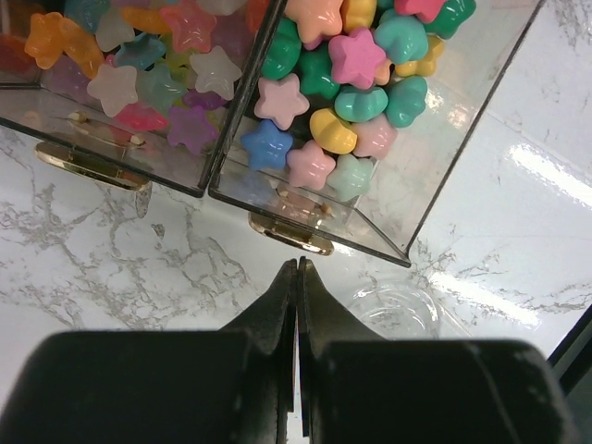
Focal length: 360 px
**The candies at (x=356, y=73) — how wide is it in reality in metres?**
Roughly 0.022 m.

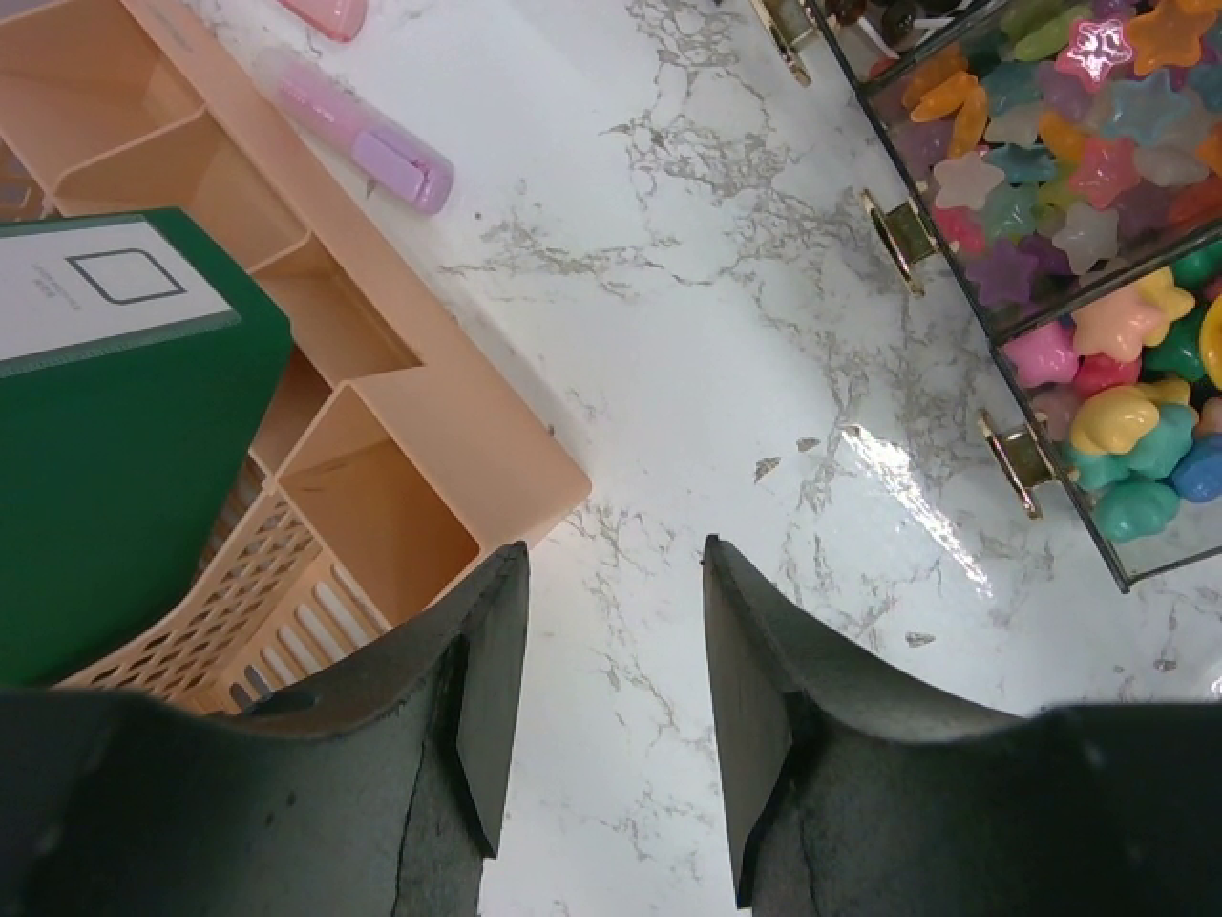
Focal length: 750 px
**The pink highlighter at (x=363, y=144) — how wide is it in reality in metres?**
Roughly 0.025 m.

